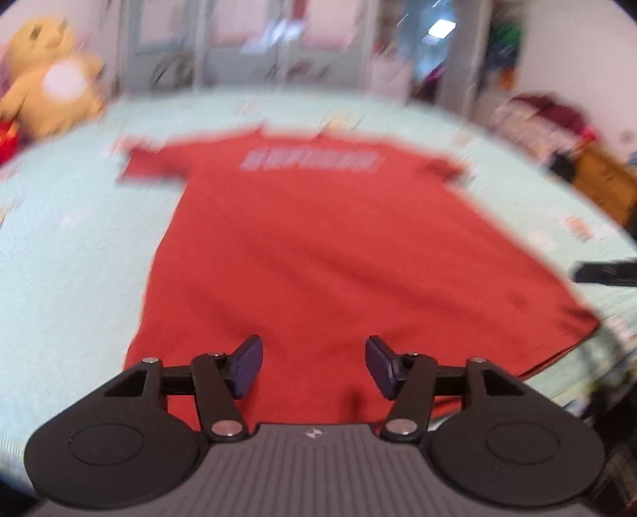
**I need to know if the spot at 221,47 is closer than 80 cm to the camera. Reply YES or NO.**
NO

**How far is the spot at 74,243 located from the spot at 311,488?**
34.7 cm

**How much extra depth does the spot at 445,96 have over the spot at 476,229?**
216.9 cm

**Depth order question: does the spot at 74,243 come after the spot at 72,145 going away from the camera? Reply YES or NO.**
NO

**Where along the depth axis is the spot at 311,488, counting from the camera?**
4.3 cm

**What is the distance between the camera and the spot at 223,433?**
5.7 cm

